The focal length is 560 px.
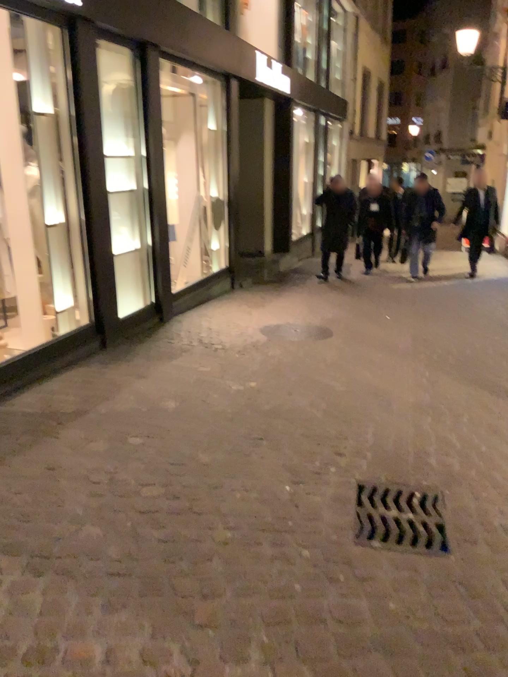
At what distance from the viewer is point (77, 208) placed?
440cm

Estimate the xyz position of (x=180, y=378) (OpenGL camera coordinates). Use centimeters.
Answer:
(-52, -34, -399)

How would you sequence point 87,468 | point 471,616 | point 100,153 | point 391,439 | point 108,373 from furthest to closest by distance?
point 100,153 → point 108,373 → point 391,439 → point 87,468 → point 471,616

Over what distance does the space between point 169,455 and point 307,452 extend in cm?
71

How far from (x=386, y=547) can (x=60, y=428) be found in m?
1.88

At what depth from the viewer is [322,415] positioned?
3406 millimetres

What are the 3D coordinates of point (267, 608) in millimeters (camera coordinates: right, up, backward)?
(46, -901, -1821)

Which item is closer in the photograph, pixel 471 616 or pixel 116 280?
pixel 471 616

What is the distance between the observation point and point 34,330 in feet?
13.6

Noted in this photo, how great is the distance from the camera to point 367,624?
1.76 m

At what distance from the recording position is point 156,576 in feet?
6.41

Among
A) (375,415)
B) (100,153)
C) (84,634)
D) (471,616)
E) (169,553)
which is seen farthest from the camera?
(100,153)

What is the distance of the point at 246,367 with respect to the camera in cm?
425

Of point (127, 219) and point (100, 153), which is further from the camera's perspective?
point (127, 219)

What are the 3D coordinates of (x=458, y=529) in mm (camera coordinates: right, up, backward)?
(844, -816, -2311)

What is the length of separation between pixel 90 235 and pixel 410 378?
8.86ft

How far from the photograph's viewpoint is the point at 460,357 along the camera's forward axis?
4695 mm

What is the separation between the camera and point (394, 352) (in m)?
4.77

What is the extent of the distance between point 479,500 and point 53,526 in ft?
6.02

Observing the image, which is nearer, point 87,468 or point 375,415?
point 87,468

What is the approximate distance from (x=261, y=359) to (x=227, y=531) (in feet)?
7.51

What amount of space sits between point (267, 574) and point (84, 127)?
358cm

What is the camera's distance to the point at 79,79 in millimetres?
4195
